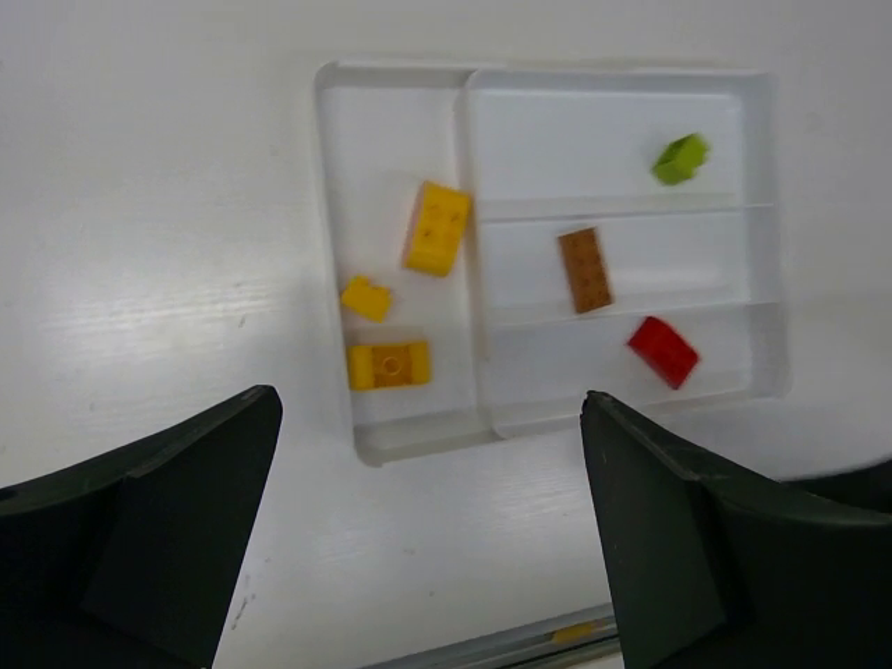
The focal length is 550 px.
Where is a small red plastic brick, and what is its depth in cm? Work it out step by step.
Position in the image: (661, 347)
Edge pixels: (639, 326), (689, 374)
Size in pixels = sqrt((689 - 639)^2 + (374 - 326)^2) = 69 px
Actual size ≈ 5.6 cm
Depth = focal length * actual size / size in pixels = 550 * 5.6 / 69 = 44.6 cm
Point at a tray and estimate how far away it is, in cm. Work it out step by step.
Position in the image: (552, 149)
Edge pixels: (542, 70), (563, 428)
Size in pixels = sqrt((563 - 542)^2 + (428 - 70)^2) = 359 px
Actual size ≈ 27.7 cm
Depth = focal length * actual size / size in pixels = 550 * 27.7 / 359 = 42.4 cm
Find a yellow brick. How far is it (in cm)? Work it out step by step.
Position in the image: (370, 300)
Edge pixels: (345, 287), (388, 308)
Size in pixels = sqrt((388 - 345)^2 + (308 - 287)^2) = 48 px
Actual size ≈ 3.2 cm
Depth = focal length * actual size / size in pixels = 550 * 3.2 / 48 = 36.7 cm
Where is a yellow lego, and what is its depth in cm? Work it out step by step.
Position in the image: (441, 215)
Edge pixels: (424, 273), (448, 188)
Size in pixels = sqrt((448 - 424)^2 + (273 - 188)^2) = 88 px
Actual size ≈ 6.0 cm
Depth = focal length * actual size / size in pixels = 550 * 6.0 / 88 = 37.5 cm
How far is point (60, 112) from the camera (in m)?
0.343
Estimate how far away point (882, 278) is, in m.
0.532
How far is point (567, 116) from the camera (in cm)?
43.2
